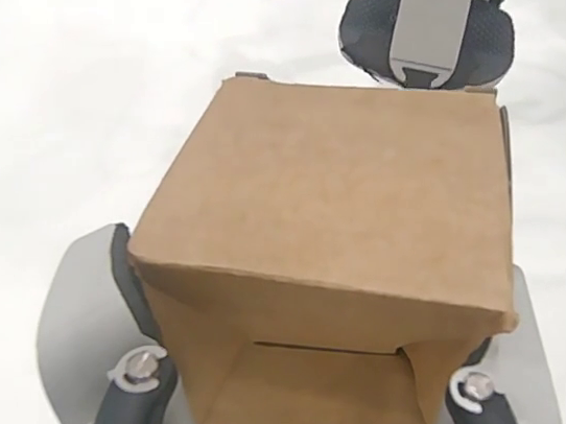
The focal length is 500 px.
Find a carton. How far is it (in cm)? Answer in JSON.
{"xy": [337, 197], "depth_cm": 11.0}
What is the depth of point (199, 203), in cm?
10.7
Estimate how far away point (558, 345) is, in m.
0.192
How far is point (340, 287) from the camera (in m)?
0.091
